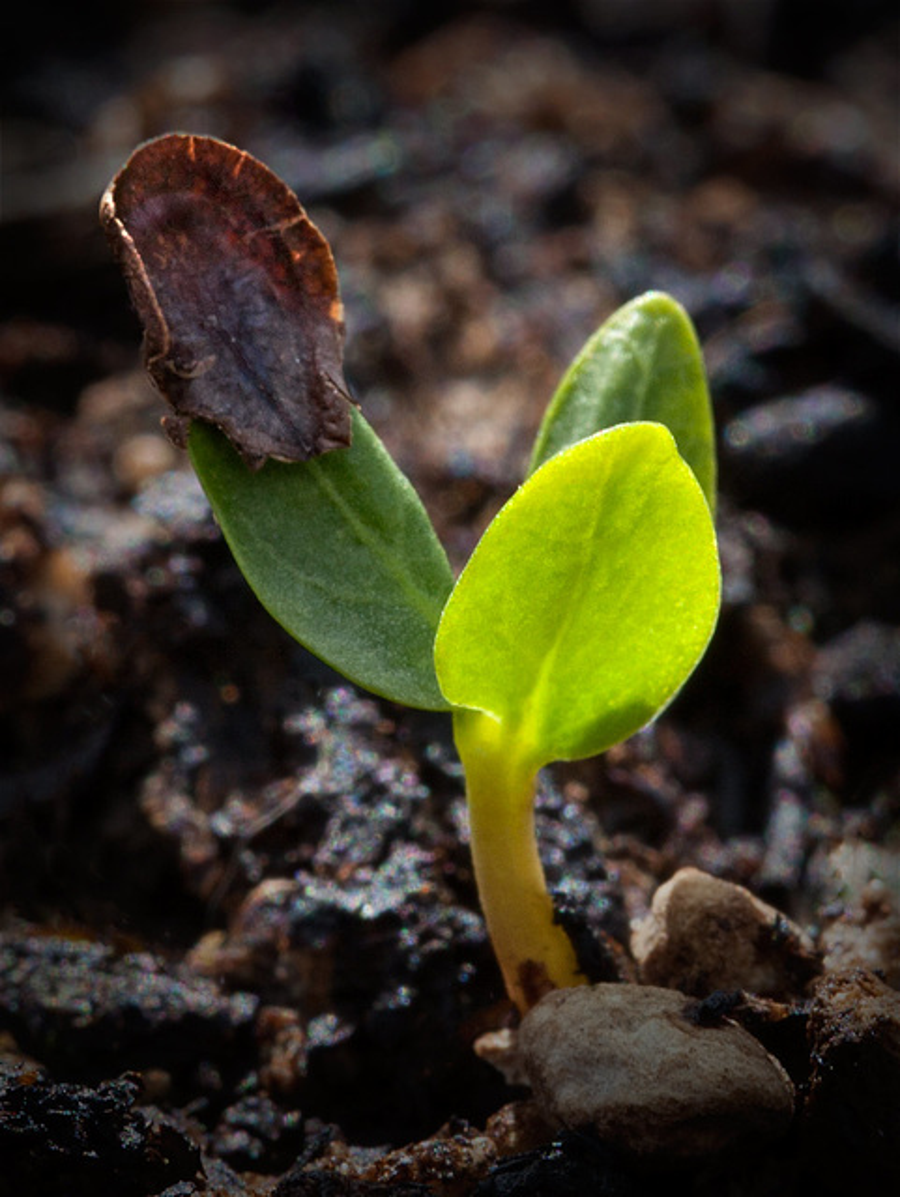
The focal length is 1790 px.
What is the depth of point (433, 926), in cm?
10.2
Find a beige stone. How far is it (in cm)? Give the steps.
Pixel: (652, 1072)
Opposite edges: (519, 1033), (790, 1113)
Span in the image = √((790 - 519)² + (1113 - 1033)²) = 283 px
Real span ≈ 1.4 cm
Distance = focal length · real span / span in the image = 1790 · 1.4 / 283 = 8.9 cm
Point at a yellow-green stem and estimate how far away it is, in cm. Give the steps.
Pixel: (509, 861)
Opposite edges: (476, 711), (539, 995)
Span in the image = √((539 - 476)² + (995 - 711)²) = 291 px
Real span ≈ 1.6 cm
Distance = focal length · real span / span in the image = 1790 · 1.6 / 291 = 9.8 cm
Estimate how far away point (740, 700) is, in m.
0.125
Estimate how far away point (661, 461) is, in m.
0.087
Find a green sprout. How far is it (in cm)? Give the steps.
Pixel: (521, 595)
Opposite edges: (509, 994), (638, 298)
Span in the image = √((638 - 509)² + (994 - 298)²) = 708 px
Real span ≈ 3.7 cm
Distance = focal length · real span / span in the image = 1790 · 3.7 / 708 = 9.4 cm
